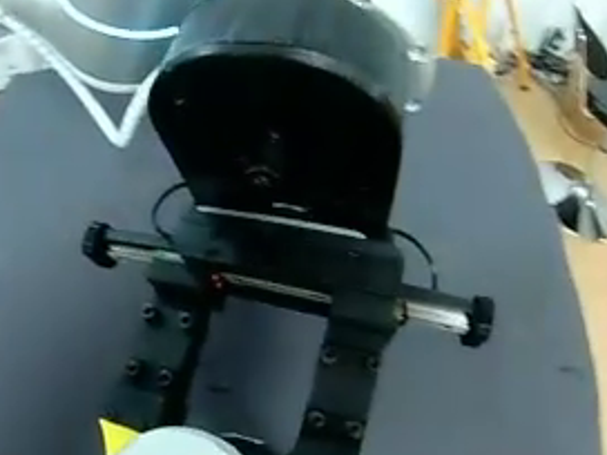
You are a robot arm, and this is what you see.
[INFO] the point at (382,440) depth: 0.290m
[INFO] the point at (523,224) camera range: 0.419m
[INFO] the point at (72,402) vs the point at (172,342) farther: The point at (72,402)
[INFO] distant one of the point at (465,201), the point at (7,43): The point at (7,43)
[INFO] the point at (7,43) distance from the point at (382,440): 2.001m
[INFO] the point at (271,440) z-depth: 0.286m
